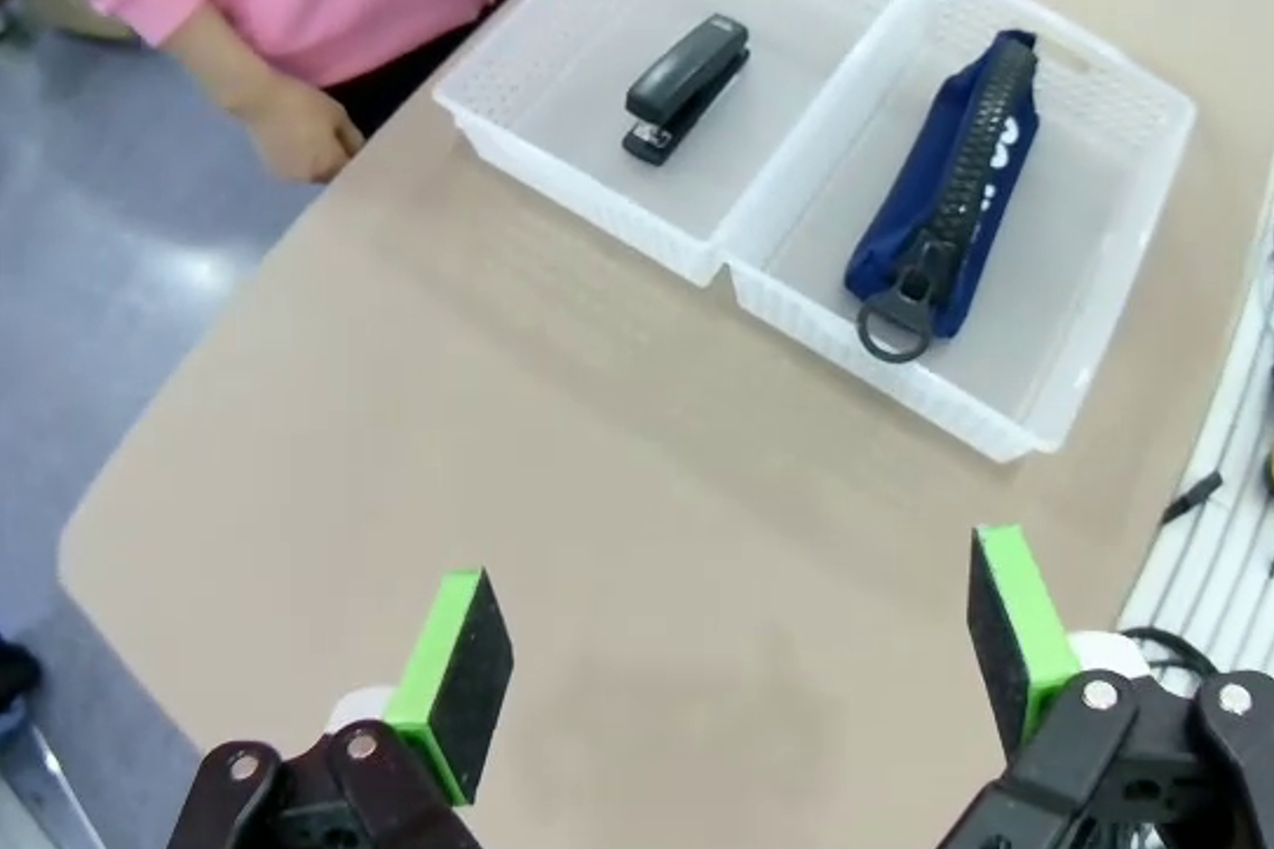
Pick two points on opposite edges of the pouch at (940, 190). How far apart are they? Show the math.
True span ~ 7.5 cm
Edges: (896, 174), (1002, 214)
Apparent span = sqrt((1002 - 896)**2 + (214 - 174)**2) = 113 px
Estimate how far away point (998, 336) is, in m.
0.514
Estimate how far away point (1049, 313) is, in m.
0.518
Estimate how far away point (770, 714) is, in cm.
43.3
